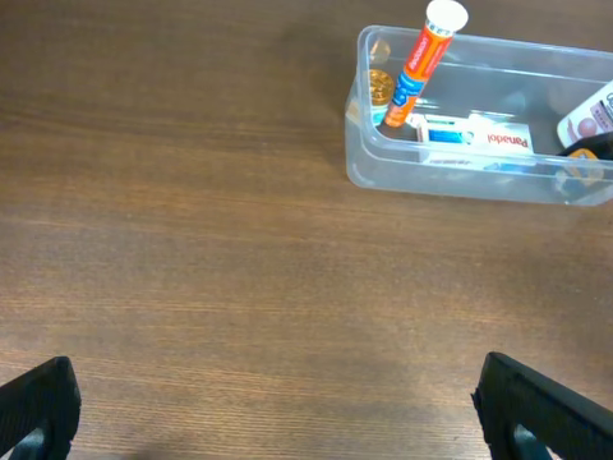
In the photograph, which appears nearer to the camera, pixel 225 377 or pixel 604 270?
pixel 225 377

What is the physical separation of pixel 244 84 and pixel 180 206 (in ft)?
0.534

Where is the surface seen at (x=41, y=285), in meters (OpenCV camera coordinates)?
(-0.233, 0.049, 0.350)

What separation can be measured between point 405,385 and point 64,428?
33.7 centimetres

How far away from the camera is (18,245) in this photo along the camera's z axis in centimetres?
35.8

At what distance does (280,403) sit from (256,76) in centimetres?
34.6

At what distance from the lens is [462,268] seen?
0.429 metres

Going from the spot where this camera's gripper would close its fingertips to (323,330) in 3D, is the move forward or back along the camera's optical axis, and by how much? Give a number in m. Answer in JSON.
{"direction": "forward", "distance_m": 0.286}

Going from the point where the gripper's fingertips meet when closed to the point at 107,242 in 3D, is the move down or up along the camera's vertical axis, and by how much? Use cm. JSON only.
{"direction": "up", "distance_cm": 2.3}

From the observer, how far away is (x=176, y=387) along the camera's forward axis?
341mm

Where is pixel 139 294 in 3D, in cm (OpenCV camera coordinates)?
(-14.9, 5.8, 36.3)

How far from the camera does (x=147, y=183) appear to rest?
0.401 metres

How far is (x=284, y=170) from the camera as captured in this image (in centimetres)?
43.3

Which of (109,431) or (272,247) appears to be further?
(272,247)

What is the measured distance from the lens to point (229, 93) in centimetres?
45.5

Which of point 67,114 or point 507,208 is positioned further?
point 507,208

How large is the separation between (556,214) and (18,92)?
1.944 ft

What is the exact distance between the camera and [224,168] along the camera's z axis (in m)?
0.422

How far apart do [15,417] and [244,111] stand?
1.356ft

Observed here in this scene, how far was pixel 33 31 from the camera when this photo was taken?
441 mm

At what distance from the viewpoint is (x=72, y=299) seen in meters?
0.350

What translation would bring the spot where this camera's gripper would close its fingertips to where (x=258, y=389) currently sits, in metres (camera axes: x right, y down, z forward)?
(-0.035, 0.102, 0.258)

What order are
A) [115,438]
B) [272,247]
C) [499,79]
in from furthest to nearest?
[499,79], [272,247], [115,438]

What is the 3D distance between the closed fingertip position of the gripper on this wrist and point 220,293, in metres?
0.291

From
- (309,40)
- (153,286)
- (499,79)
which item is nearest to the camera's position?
(153,286)

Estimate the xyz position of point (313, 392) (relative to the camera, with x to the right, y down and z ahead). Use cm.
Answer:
(0.6, 14.1, 36.0)

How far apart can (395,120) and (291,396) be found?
305mm
